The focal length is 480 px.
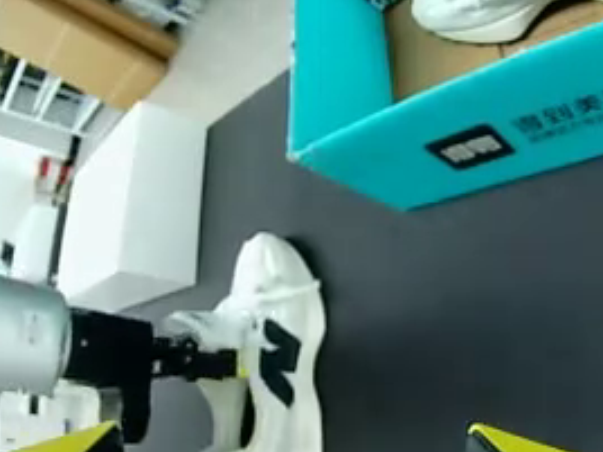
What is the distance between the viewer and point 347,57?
0.476 metres

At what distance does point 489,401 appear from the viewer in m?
0.361

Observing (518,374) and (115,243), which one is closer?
(518,374)

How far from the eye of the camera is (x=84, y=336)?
0.366 m

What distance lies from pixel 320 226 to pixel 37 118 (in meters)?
4.992

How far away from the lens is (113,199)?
2.468 ft

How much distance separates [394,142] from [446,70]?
179 millimetres

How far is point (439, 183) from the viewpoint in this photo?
1.349ft

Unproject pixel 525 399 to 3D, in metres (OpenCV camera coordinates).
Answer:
(0.183, 0.137, 0.337)

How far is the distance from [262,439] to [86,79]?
3.738 metres

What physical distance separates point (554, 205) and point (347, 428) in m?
0.300

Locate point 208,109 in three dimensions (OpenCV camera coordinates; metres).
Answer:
(-0.536, -0.682, 2.667)

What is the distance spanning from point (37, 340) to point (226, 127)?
0.562 meters

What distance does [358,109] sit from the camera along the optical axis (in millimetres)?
464

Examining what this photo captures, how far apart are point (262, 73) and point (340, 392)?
6.782ft

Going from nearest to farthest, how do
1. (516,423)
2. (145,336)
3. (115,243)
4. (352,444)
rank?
(516,423)
(145,336)
(352,444)
(115,243)

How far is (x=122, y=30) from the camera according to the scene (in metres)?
3.187

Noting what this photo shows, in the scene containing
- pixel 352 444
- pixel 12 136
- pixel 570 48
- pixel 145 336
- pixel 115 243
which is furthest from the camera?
pixel 12 136

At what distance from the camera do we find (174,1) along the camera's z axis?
3.253m

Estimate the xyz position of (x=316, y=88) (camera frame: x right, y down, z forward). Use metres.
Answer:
(0.013, -0.126, 0.425)

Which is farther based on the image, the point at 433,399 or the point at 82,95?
the point at 82,95

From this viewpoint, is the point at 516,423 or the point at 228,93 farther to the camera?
the point at 228,93

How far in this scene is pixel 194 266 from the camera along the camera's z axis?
76.6cm
